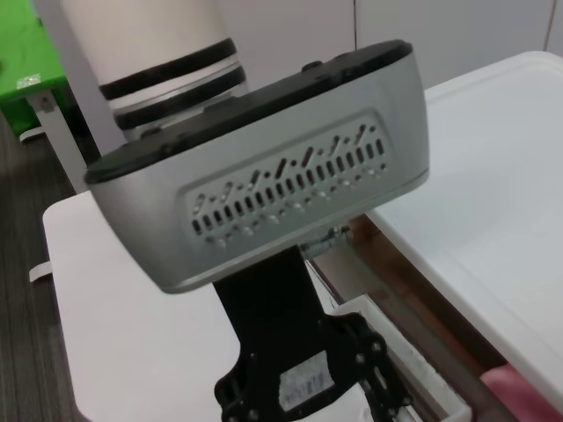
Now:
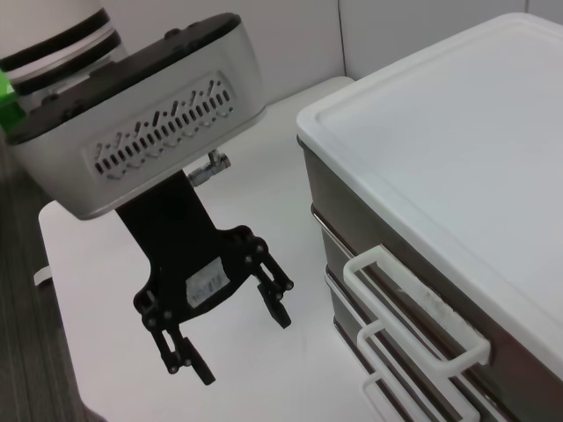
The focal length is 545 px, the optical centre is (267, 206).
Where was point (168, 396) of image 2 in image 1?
[165, 407]
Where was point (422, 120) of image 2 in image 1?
[442, 152]
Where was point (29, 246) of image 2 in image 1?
[26, 242]
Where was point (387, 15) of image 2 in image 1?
[404, 39]
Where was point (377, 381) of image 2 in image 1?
hidden
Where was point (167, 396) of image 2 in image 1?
[164, 408]
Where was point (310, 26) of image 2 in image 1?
[326, 45]
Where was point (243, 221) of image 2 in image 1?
hidden
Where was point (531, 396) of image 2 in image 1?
out of view
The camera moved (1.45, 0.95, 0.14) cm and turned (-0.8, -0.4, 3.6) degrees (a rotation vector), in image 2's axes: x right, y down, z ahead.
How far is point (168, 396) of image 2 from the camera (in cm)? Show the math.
Match in image 1: (165, 407)
Lens distortion: small
Corrected for the turn = (165, 407) rotated by (0.8, 0.4, -3.6) degrees = (182, 404)
Shift in x = 182 - 168 = 14 px
Pixels from centre = 182 - 267 = -85 px
Depth = (focal length * move right - pixels from centre * move ahead) / shift = (545 * 1.45 - (-85) * 0.14) / 14 = (790.25 - (-11.9)) / 14 = 802.15 / 14 = 57.3 cm
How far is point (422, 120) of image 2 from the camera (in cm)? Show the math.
Match in image 1: (442, 152)
Lens distortion: small
Corrected for the turn = (442, 152) rotated by (0.8, 0.4, -3.6) degrees = (442, 133)
Shift in x = 442 - 422 = 20 px
Pixels from centre = 442 - 267 = 175 px
Depth = (focal length * move right - pixels from centre * move ahead) / shift = (545 * 1.45 - 175 * 0.14) / 20 = (790.25 - 24.5) / 20 = 765.75 / 20 = 38.3 cm
